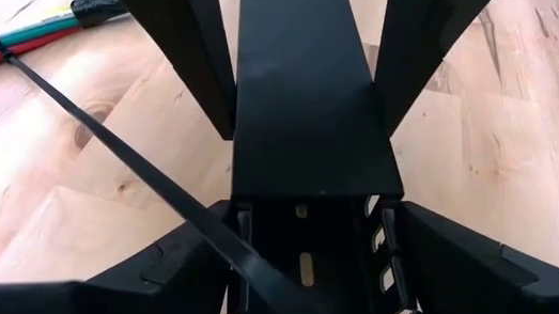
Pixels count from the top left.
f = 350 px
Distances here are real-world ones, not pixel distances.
Distance from point x=342, y=18 to point x=541, y=111?
=> 5.2 in
I'd like the distance from the camera to point x=492, y=158.
=> 6.6 in
Depth to point x=239, y=302, please.
=> 3.4 in
